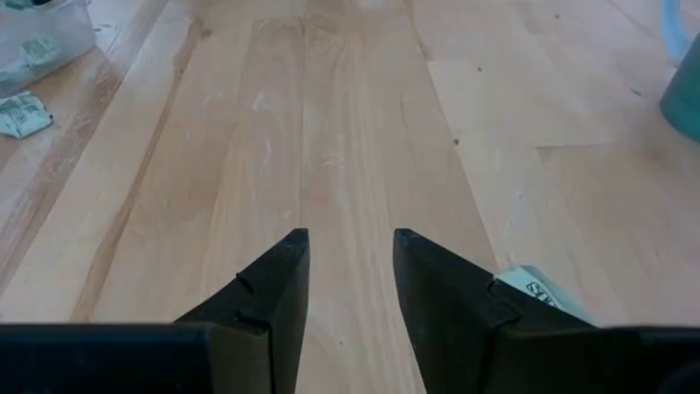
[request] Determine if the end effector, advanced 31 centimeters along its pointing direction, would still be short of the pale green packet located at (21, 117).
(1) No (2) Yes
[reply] (1)
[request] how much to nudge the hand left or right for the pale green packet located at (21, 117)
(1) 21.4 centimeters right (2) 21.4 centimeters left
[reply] (2)
